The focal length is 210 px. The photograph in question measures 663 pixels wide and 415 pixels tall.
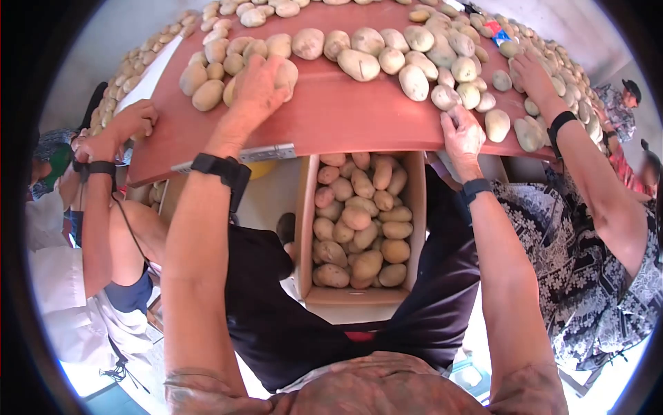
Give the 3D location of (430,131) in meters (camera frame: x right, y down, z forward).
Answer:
(0.143, -0.148, 0.338)

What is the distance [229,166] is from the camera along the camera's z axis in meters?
0.211

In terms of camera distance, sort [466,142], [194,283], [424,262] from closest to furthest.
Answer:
[194,283]
[466,142]
[424,262]

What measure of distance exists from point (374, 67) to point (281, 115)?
0.611 ft

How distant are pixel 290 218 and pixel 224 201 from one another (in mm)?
430

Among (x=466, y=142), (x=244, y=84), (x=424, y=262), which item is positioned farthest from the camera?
(x=424, y=262)

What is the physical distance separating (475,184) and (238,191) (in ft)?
1.182

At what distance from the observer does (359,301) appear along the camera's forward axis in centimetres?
49.2

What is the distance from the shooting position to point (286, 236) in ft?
2.053

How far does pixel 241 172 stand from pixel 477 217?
35.3cm

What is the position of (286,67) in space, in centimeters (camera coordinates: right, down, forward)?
(-10.5, -24.2, 27.7)

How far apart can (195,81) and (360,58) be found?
305 millimetres

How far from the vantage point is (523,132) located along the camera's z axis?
13.24 inches

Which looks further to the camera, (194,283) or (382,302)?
(382,302)

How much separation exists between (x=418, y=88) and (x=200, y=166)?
355 mm

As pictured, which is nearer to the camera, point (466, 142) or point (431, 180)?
point (466, 142)

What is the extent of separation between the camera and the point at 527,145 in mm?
325

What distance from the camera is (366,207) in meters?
0.540

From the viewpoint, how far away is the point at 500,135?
0.318 meters

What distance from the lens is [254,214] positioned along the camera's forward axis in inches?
27.14

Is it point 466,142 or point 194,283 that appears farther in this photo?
point 466,142

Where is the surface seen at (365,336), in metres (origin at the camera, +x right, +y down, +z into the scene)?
(0.033, 0.252, 0.389)

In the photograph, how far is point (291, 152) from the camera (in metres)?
0.324
